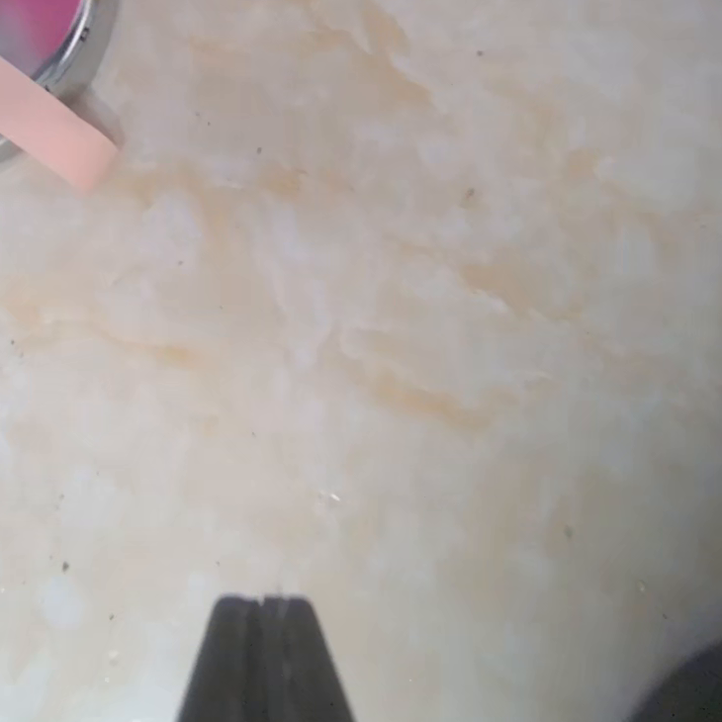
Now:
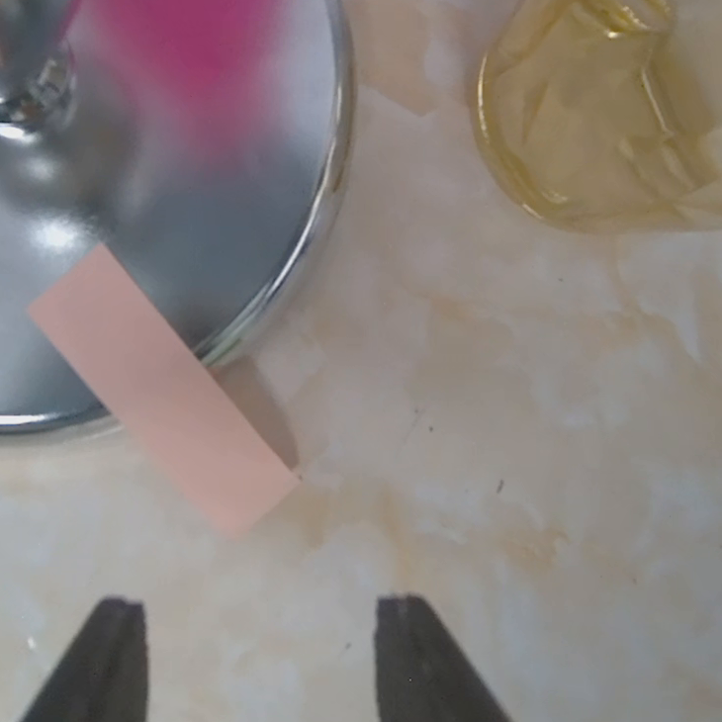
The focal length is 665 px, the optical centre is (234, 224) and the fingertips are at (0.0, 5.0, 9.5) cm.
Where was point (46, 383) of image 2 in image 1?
out of view
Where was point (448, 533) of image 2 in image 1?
[231, 184]
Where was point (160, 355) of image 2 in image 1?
[9, 82]
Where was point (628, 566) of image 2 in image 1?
[348, 182]
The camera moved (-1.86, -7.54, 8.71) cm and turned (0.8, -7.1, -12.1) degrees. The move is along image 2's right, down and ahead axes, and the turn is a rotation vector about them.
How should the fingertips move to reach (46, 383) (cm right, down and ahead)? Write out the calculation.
In image 1: out of view, so can't triangulate
Depth ≈ 13.7 cm
Right of the camera ≈ -3.9 cm
Down from the camera ≈ 3.1 cm
From the fingertips = (right, down, depth) - fingertips = (-3.9, 3.1, 13.7) - (0.0, 5.0, 9.5) = (-3.9, -1.9, 4.2) cm
Is that point where the fingertips would close? no
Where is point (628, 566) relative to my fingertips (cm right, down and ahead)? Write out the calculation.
In image 1: (348, 182)
Lens distortion: small, but non-square pixels can throw off triangulation
Depth ≈ 15.9 cm
Right of the camera ≈ 9.4 cm
Down from the camera ≈ 7.6 cm
From the fingertips = (right, down, depth) - fingertips = (9.4, 7.6, 15.9) - (0.0, 5.0, 9.5) = (9.4, 2.6, 6.4) cm
Is that point where the fingertips would close? no
